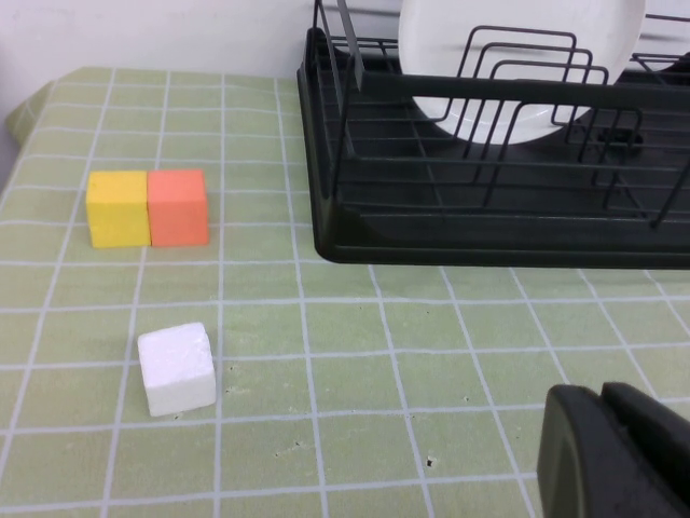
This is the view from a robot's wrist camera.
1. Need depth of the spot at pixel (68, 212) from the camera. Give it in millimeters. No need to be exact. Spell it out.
Four hundred fifty-one millimetres
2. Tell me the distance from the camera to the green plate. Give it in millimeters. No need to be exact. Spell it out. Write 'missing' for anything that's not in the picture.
missing
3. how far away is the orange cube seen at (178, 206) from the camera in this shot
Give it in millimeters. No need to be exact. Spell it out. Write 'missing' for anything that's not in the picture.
Four hundred eleven millimetres
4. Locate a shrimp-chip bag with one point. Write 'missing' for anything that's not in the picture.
missing
